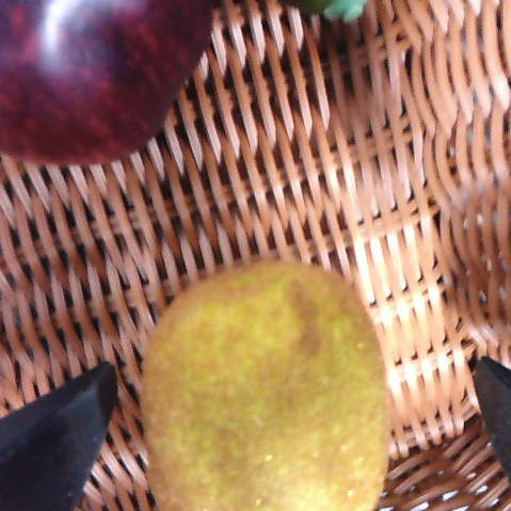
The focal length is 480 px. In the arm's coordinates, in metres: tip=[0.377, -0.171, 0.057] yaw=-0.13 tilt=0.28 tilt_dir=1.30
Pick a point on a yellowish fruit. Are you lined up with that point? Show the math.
Yellowish fruit: pixel (267, 393)
Spot straight below the gripper: (302, 373)
Offset right in the picture: about -0.009 m
Offset up in the picture: about 0.005 m (measured in the arm's xy plane; from this camera angle, the point appears below the landing spot)
Picture right, in the arm's axes = (cos(yaw), sin(yaw)) = (cos(-0.13), sin(-0.13)) = (0.992, -0.130)
Picture up, in the arm's axes = (-sin(yaw), cos(yaw)) = (0.130, 0.992)
Move = offset right * picture right + offset up * picture up = -0.009 * (0.992, -0.130) + 0.005 * (0.130, 0.992) = (-0.008, 0.006) m
Target = tip + move = (0.377, -0.171) + (-0.008, 0.006) = (0.369, -0.165) m
Distance to move = sqrt((-0.008)^2 + 0.006^2) = 0.010 m
Lined up (within 0.02 m)? 0.010 < 0.02, so yes
